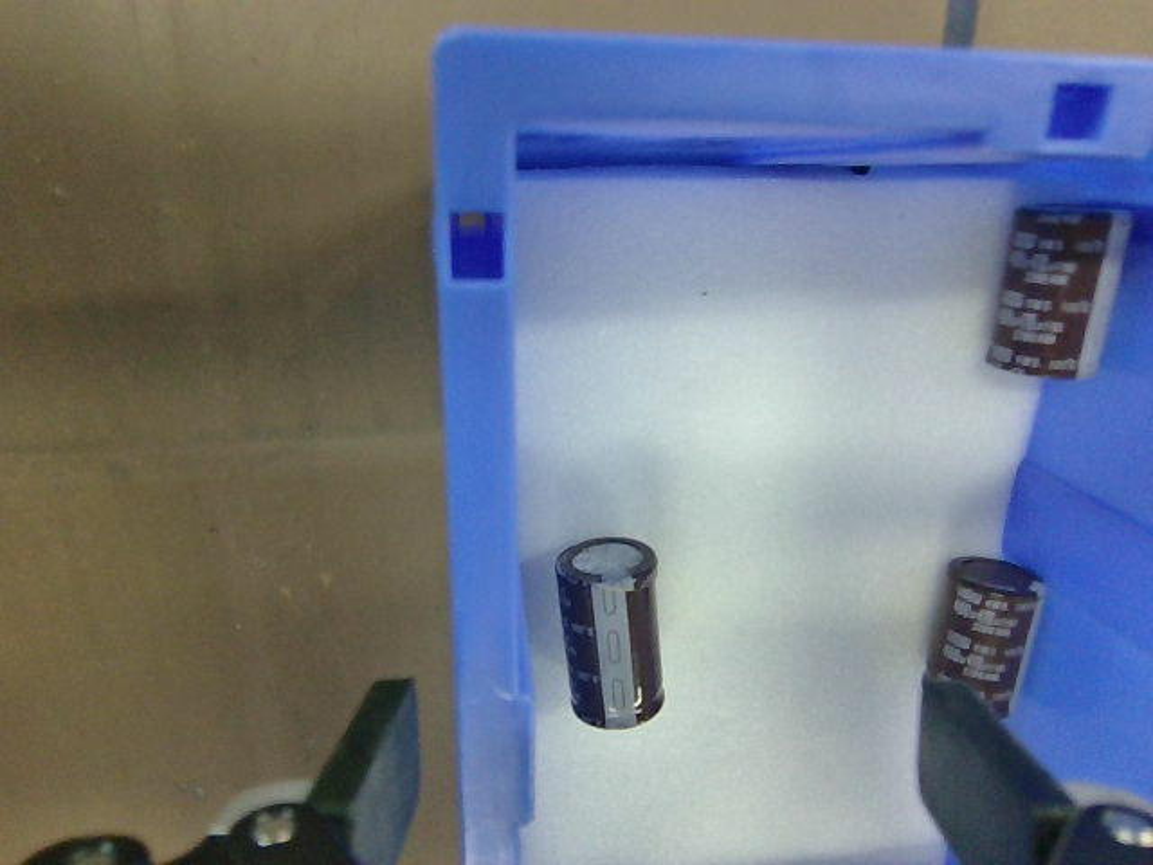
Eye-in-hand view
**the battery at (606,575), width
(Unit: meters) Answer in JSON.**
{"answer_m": 0.028}

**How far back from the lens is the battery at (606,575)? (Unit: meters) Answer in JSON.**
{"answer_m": 0.250}

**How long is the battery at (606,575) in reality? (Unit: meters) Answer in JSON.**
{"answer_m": 0.059}

